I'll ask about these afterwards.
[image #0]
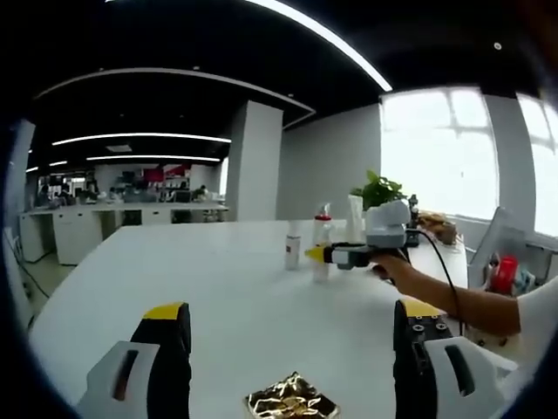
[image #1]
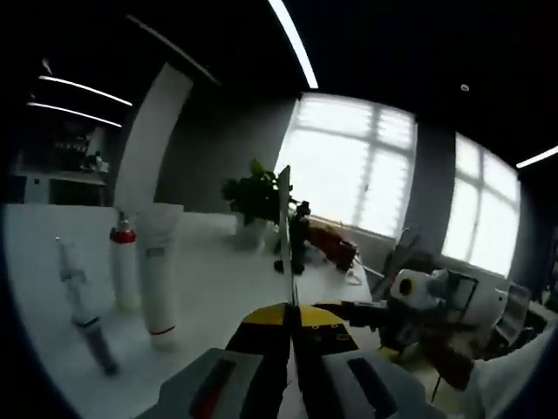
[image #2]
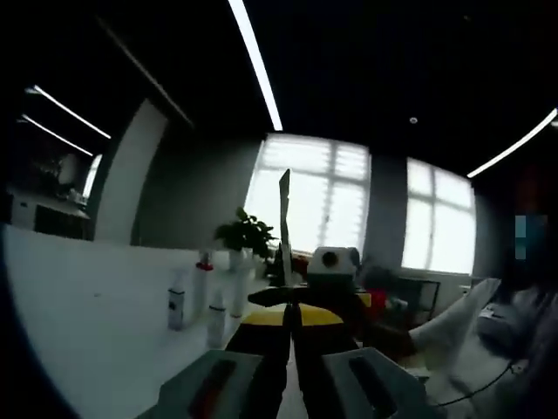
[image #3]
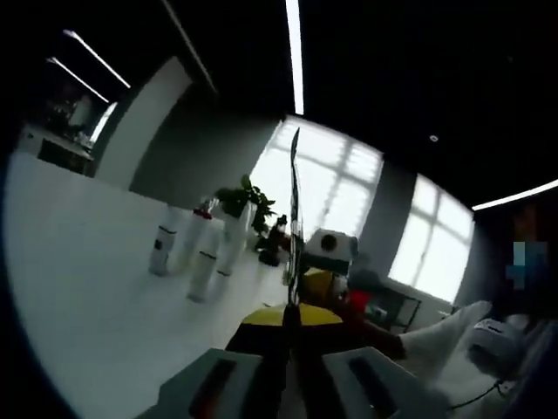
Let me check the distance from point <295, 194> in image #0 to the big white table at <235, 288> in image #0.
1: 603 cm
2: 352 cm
2: 352 cm
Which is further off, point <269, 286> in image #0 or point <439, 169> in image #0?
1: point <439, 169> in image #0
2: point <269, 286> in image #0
1: point <439, 169> in image #0
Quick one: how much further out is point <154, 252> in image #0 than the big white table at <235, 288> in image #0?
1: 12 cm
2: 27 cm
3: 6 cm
1: 12 cm
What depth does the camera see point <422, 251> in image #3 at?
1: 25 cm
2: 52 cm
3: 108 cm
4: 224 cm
4: 224 cm
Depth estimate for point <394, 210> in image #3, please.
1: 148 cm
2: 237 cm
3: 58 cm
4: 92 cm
2: 237 cm
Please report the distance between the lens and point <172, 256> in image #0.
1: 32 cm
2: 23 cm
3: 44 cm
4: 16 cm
3: 44 cm
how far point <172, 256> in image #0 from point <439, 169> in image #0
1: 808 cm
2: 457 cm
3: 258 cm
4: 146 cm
3: 258 cm
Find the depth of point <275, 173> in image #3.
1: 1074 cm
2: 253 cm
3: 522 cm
2: 253 cm
